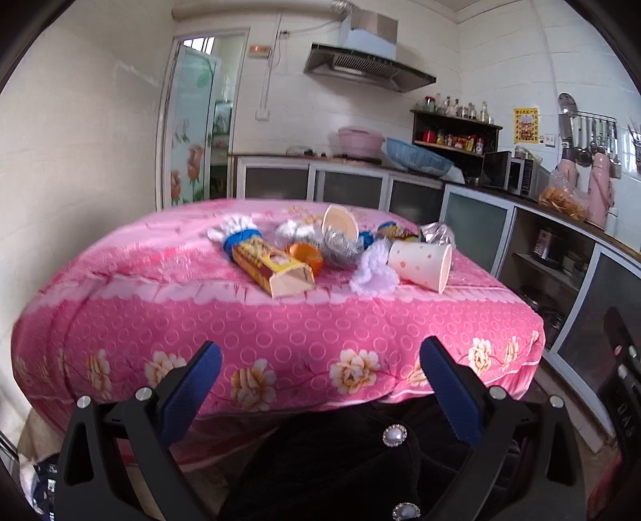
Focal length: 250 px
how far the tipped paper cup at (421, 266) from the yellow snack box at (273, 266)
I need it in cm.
distance from the tipped paper cup at (421, 266) to the yellow snack box at (273, 266) is roughly 19.5 centimetres
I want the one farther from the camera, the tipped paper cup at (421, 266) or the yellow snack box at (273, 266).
Between the tipped paper cup at (421, 266) and the yellow snack box at (273, 266), the object deeper in the scene is the tipped paper cup.
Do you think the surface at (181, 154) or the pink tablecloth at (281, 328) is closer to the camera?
Of the surface at (181, 154) and the pink tablecloth at (281, 328), the lower depth value goes to the pink tablecloth at (281, 328).
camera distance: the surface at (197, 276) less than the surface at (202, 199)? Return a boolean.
true
